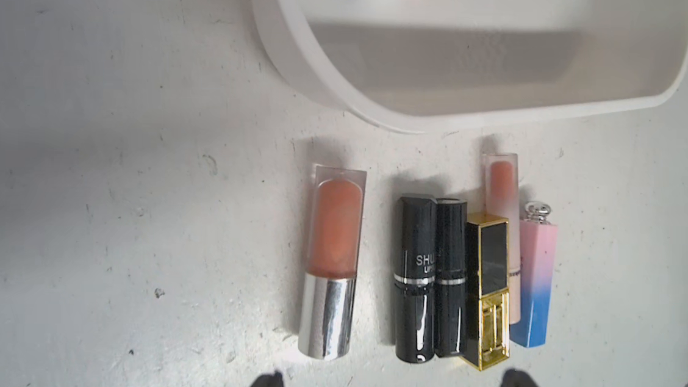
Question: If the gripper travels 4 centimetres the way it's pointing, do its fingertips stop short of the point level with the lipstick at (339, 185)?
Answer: yes

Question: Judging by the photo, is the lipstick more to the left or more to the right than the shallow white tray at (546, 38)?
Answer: left

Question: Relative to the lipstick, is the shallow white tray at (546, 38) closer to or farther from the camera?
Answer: farther

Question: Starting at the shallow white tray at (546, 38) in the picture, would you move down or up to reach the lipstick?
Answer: down

